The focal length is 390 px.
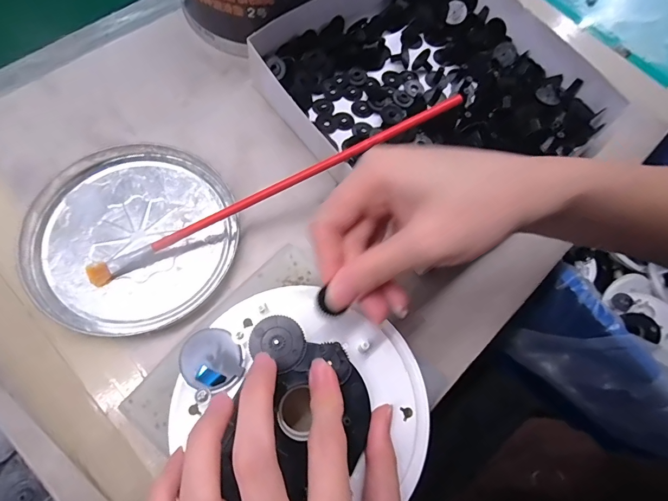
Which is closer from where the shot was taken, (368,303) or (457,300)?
(368,303)

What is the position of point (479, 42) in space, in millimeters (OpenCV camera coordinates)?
(123, -177, 330)

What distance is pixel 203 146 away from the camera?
285 mm

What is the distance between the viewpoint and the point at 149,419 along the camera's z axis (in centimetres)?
19.5

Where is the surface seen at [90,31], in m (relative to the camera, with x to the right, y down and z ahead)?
(-0.195, -0.176, 0.311)

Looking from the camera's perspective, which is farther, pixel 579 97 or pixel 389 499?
pixel 579 97

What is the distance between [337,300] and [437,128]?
192mm

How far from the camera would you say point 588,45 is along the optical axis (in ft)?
1.203

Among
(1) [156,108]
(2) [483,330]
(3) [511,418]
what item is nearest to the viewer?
(2) [483,330]

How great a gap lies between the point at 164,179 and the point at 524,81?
291 mm

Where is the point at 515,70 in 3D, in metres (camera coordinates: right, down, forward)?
(0.150, -0.150, 0.322)

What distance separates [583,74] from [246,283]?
0.299 m

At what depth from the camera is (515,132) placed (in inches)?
11.45

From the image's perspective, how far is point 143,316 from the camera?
0.780ft

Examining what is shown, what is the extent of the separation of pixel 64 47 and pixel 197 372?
28.1cm

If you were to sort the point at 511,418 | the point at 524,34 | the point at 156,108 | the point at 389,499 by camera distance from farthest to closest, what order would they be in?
the point at 511,418, the point at 524,34, the point at 156,108, the point at 389,499

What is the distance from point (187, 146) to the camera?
0.283 meters

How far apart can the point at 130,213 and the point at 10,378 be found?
11.5 centimetres

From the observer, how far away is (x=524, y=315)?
504mm

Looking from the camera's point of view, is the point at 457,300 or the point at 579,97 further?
the point at 579,97

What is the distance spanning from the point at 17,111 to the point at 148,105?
89 millimetres

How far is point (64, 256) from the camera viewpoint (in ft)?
0.806

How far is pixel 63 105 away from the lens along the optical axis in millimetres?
281
